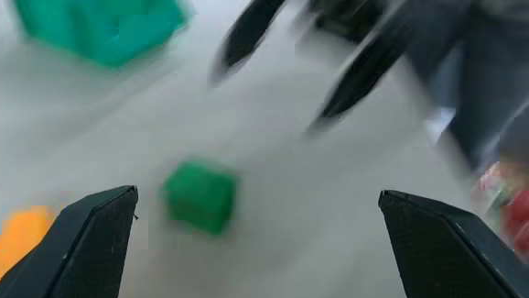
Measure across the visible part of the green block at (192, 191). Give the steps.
True size ~ 4.7 cm
Edge pixels: (165, 181), (233, 207)
Size in the image = sqrt((233 - 165)**2 + (207 - 181)**2) = 73 px
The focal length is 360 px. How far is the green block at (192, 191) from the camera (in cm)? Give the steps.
Distance from the camera = focal length * true size / size in the image = 360 * 4.7 / 73 = 23.2 cm
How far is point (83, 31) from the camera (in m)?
0.39
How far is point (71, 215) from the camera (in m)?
0.07
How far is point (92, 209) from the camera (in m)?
0.08
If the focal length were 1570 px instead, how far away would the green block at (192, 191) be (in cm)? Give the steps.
Distance from the camera = focal length * true size / size in the image = 1570 * 4.7 / 73 = 101.1 cm
